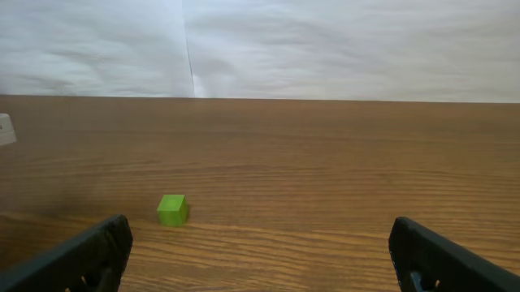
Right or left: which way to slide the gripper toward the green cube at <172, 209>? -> Left
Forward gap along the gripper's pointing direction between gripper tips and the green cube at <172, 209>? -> 16.1cm
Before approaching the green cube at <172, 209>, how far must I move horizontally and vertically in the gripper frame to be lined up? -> Left 10.2cm and down 13.3cm
